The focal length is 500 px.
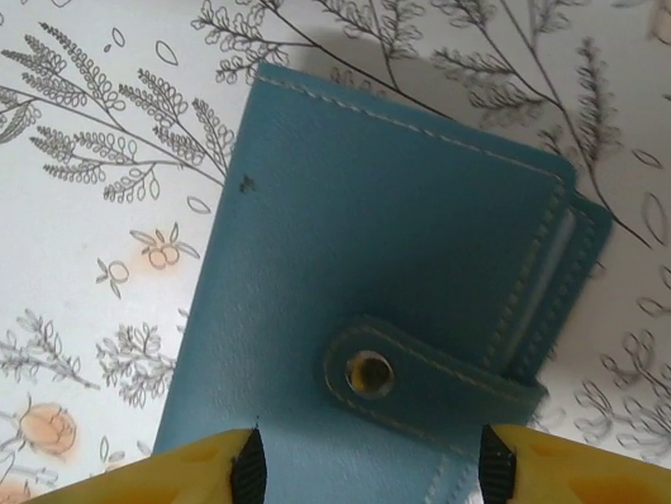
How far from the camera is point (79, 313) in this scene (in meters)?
0.14

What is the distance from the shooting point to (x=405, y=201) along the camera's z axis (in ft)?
0.32

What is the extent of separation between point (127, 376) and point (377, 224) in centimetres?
9.0

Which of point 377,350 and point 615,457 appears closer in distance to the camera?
point 615,457

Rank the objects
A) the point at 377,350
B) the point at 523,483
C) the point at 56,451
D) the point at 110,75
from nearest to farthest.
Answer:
the point at 523,483
the point at 377,350
the point at 110,75
the point at 56,451

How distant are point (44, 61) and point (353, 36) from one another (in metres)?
0.08

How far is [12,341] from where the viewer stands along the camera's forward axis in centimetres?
15.0

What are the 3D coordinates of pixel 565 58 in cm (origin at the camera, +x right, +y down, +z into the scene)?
(4.8, -4.1, 10.1)

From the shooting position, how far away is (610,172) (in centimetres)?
10.3

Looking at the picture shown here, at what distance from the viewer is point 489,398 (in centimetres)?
10.1

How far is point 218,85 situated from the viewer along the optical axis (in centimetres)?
12.0

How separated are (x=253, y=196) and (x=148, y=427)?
8.3 cm

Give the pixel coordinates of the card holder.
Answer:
[389, 272]

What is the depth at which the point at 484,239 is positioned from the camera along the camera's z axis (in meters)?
0.10

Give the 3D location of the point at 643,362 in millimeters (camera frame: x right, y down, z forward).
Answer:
(71, 25, 108)

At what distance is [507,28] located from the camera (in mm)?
103

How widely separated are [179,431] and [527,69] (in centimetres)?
11.4

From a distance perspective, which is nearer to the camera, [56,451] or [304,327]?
[304,327]
